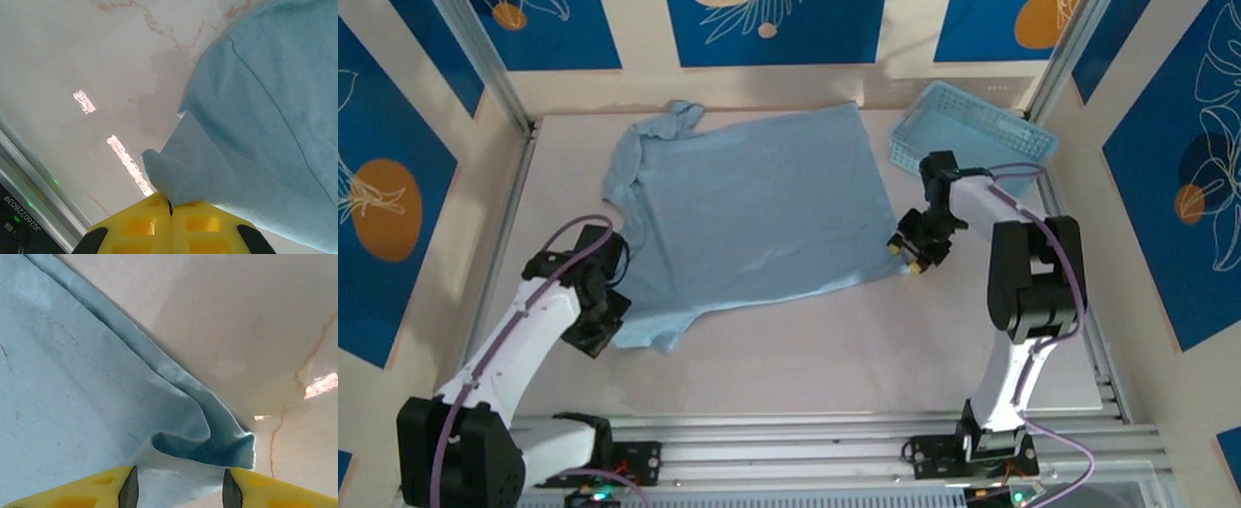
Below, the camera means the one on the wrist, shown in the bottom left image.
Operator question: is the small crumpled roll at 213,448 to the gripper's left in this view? no
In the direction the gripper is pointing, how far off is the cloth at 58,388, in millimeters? Something like 33 mm.
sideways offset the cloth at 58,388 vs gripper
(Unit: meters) Looks like 0.052 m to the left.
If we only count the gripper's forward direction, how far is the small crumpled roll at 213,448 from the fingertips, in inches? Approx. 0.6 in.
